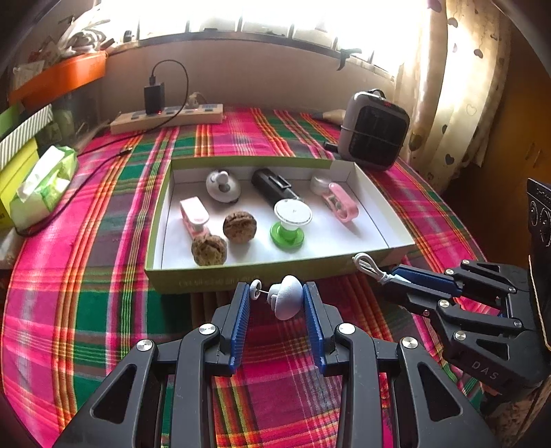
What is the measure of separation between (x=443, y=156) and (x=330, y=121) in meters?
0.61

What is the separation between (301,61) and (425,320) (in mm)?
638

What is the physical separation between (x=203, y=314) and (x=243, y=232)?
2.99 inches

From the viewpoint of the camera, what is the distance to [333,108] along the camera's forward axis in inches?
22.28

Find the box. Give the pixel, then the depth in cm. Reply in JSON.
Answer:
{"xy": [241, 275], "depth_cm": 14.4}

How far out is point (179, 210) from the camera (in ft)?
0.68

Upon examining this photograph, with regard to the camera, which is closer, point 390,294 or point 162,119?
point 390,294

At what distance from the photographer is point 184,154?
28.5 cm

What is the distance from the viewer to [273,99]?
51.4cm

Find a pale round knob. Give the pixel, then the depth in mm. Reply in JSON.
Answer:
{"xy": [287, 296], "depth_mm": 108}

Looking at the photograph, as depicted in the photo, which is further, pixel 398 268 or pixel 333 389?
pixel 398 268

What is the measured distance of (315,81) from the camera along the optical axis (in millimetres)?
494

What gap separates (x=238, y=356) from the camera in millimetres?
75

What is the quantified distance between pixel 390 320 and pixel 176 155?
344 mm

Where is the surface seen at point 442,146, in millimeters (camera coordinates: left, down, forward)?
(-718, -377, 644)

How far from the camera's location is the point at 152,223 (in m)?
0.14

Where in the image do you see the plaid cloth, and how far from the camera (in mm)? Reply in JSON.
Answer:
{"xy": [103, 275], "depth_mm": 143}

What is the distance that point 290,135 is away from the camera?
394 millimetres

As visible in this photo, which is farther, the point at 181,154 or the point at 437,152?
the point at 437,152

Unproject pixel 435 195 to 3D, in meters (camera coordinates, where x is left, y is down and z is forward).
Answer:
(-0.357, -0.087, 0.368)
